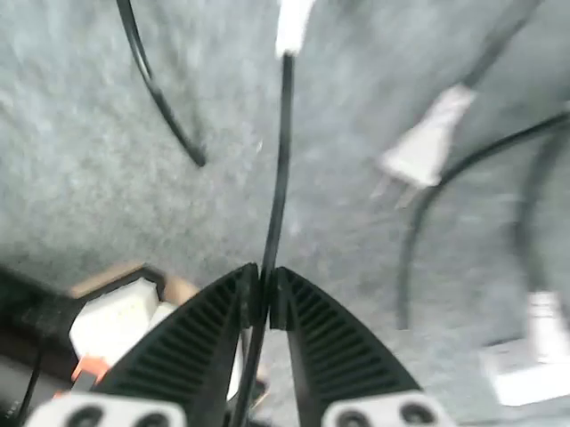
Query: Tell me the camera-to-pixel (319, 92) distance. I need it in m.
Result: 0.177 m
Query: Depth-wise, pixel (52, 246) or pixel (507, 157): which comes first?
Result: Pixel (507, 157)
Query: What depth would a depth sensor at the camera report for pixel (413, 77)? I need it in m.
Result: 0.171 m
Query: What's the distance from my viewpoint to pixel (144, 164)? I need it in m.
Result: 0.202 m
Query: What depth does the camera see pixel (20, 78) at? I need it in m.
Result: 0.183 m
